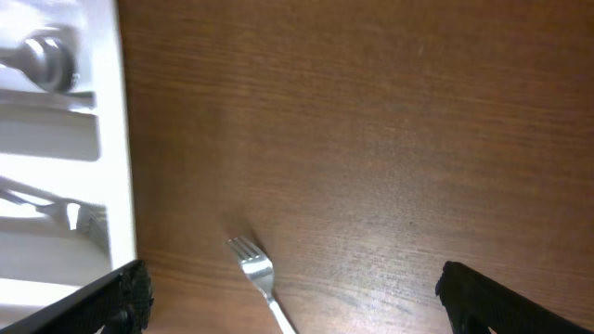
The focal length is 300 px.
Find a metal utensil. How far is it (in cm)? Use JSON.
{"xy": [42, 58], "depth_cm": 22.5}
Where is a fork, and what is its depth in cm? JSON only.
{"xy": [252, 259], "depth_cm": 26.9}
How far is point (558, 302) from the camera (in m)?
0.272
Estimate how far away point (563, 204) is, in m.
0.246
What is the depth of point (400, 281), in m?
0.271
